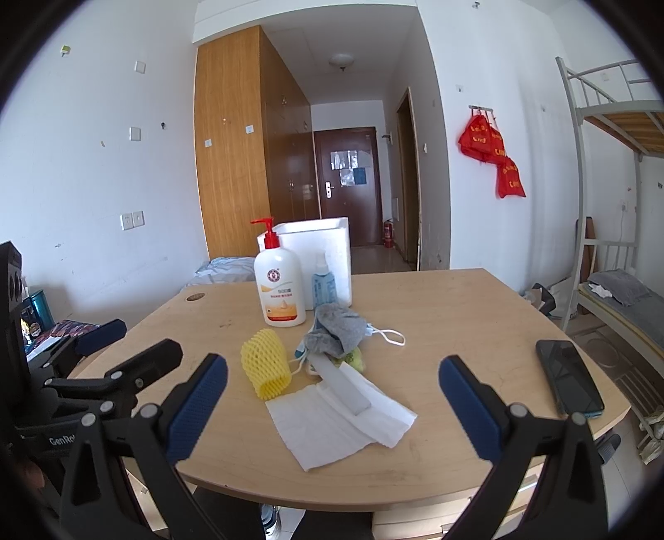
How far from point (475, 419) is the table at (477, 315)? (Unit: cm) -> 41.9 centimetres
Depth of the grey cloth at (338, 327) from the viewer? (Unit: cm) -> 36.0 centimetres
Does the white paper towel at (336, 423) lie farther from the camera than the white foam box at (320, 244)? True or false? -> false
Depth estimate for the face mask at (383, 334), please. (Unit: cm) -> 40.4 centimetres
Estimate the camera's range to the pale block at (342, 384). (Unit: cm) -> 28.7 centimetres
At what distance from the camera does the pump bottle at (279, 286) appear? (Unit: cm) -> 43.2 centimetres
